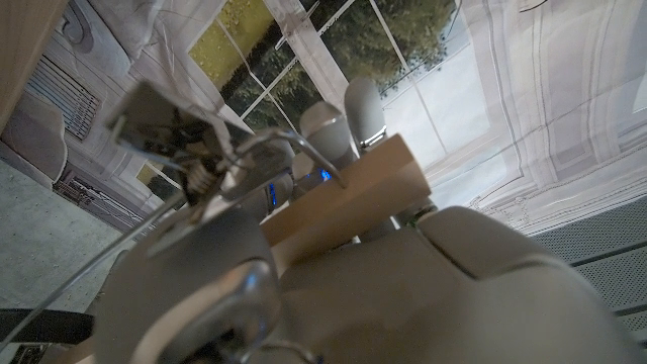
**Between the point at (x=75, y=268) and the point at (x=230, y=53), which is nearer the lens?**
the point at (x=230, y=53)

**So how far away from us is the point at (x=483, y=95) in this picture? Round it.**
0.35 m

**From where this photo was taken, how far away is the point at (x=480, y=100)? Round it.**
0.35 m

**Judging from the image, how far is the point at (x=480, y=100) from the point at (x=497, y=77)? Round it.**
0.03 m

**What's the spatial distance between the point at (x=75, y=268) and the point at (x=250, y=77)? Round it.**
0.73 m

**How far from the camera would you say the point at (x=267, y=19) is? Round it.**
0.33 m

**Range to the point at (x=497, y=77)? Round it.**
0.33 m

